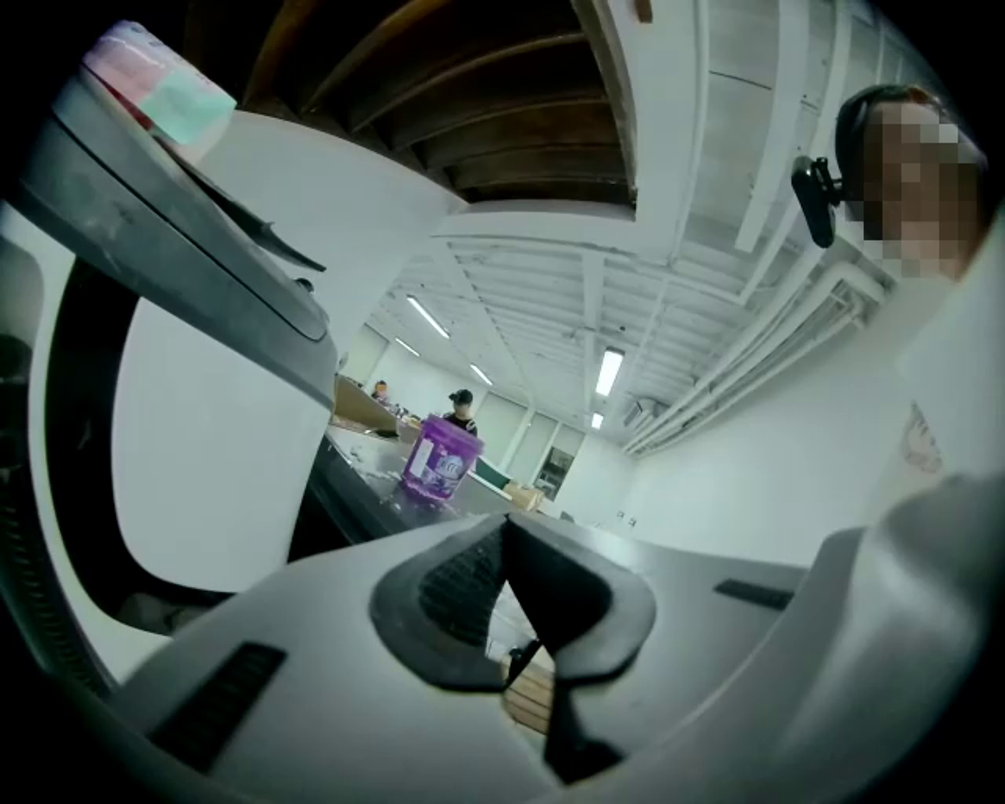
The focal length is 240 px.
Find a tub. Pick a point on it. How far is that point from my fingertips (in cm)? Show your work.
Where the fingertips would meet: pixel (520, 508), depth: about 11.0 cm
Tub: pixel (440, 457), depth: about 49.9 cm
Ahead = object depth - fingertip depth = 49.9 - 11.0 = 38.9 cm
Right of the fingertips: about -14.7 cm
Down from the fingertips: about 7.4 cm
Total distance = sqrt(ahead^2 + right^2 + down^2) = sqrt(38.9^2 + (-14.7)^2 + 7.4^2) = 42.2 cm
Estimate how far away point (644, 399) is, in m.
3.21
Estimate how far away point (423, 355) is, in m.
4.94
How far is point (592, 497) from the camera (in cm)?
416.2
